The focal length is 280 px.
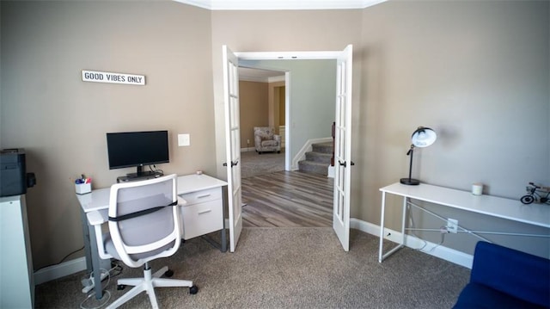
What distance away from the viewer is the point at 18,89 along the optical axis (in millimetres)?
2123

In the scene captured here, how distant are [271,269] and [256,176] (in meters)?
3.67

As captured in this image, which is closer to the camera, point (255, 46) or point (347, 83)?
point (347, 83)

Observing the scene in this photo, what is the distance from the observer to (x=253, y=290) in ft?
7.25

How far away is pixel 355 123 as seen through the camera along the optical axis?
3.18 metres

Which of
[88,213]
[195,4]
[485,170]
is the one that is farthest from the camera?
[195,4]

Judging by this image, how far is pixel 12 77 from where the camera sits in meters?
2.10

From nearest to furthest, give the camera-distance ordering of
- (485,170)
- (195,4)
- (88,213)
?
1. (88,213)
2. (485,170)
3. (195,4)

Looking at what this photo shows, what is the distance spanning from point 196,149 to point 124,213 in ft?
4.75

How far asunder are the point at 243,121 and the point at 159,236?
8.06 m

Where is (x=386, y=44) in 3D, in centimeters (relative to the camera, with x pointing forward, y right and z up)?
(286, 112, 111)

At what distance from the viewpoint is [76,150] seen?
7.86ft

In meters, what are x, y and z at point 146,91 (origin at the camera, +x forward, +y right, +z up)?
(2.72, -1.23, 0.60)

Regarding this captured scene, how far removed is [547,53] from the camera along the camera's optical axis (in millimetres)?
2018

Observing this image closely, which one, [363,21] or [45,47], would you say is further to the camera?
[363,21]

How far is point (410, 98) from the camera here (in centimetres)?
275

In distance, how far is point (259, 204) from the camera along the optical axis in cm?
429

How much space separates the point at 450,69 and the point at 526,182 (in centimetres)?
108

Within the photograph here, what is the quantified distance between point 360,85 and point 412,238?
1680 mm

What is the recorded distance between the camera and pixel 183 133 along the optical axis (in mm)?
3002

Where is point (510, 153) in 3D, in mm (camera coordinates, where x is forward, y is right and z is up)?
(2217, 1845, 7)

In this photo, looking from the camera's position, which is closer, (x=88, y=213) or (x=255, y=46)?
(x=88, y=213)

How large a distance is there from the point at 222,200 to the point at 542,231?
8.51 feet
